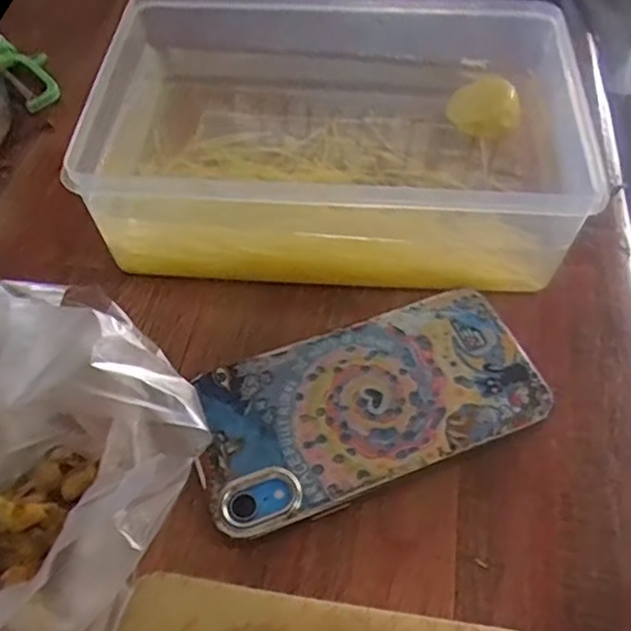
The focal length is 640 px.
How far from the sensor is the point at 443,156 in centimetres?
34.4

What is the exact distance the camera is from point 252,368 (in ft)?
0.93

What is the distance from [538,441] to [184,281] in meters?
0.18

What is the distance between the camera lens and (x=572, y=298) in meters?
0.32

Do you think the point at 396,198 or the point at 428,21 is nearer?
the point at 396,198

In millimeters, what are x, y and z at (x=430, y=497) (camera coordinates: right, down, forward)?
(47, 75, 261)

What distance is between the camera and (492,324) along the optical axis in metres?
0.30

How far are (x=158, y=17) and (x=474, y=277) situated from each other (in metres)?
0.23

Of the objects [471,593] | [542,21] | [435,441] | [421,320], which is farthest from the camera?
[542,21]

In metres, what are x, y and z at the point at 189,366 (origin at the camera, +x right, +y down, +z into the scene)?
(-0.059, 0.024, 0.303)

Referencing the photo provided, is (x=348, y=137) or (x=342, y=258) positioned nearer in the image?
(x=342, y=258)

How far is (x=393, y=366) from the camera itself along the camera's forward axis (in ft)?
0.93

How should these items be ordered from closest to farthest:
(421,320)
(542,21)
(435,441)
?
(435,441), (421,320), (542,21)

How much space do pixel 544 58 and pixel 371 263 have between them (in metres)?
0.16

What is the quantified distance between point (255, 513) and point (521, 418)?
0.12m

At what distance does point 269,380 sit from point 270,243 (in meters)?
0.06

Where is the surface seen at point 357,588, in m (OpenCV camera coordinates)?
(0.016, 0.103, 0.237)

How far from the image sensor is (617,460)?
268 millimetres

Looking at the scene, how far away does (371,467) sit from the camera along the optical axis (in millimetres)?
257

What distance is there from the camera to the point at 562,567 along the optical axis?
0.796ft

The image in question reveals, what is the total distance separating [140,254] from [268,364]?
0.09m

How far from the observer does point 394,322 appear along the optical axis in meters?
0.30

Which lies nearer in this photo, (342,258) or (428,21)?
(342,258)
